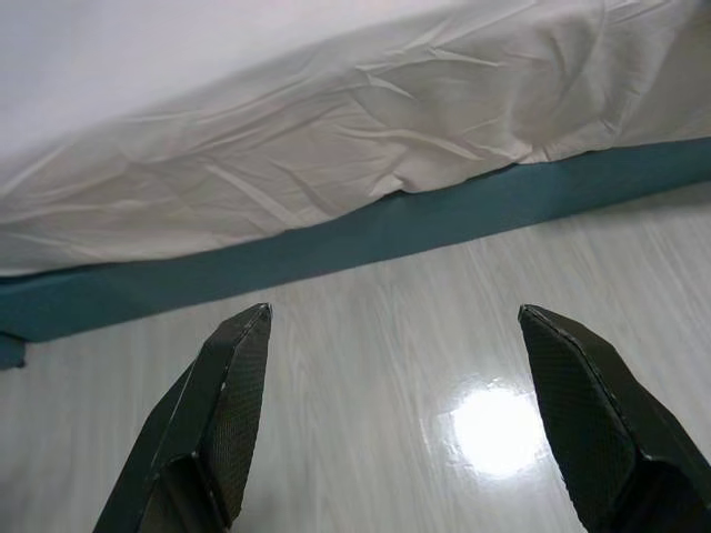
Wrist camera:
[request] Which one's nearer, the point at [612, 131] or the point at [628, 58]? Reply in plain English.
[reply] The point at [628, 58], by the look of it.
[request] Which one's nearer, the point at [226, 44] or the point at [676, 358]? Reply in plain English.
[reply] The point at [226, 44], by the look of it.
[request] How far does the camera sit from the point at [679, 61]? Reply in plain English.
[reply] It's roughly 0.500 meters from the lens.
[request] How far away does the point at [601, 80] sit from the point where this was shot? Reply in plain English.
[reply] The camera is 0.504 meters from the point at [601, 80].
